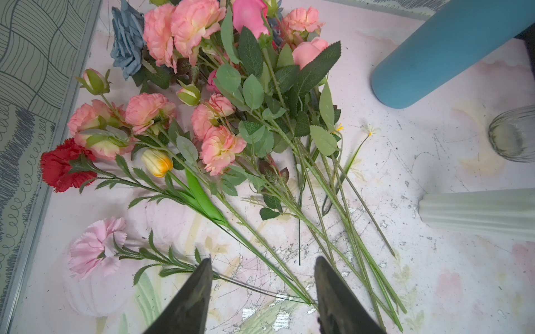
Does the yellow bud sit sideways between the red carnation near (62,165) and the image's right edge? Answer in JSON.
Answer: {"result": "yes"}
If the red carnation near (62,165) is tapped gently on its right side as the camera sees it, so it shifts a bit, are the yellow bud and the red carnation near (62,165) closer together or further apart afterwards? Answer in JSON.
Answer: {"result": "further apart"}
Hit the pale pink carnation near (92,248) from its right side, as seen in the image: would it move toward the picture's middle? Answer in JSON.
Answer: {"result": "no"}
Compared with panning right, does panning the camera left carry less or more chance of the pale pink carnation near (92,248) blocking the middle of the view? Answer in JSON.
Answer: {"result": "more"}
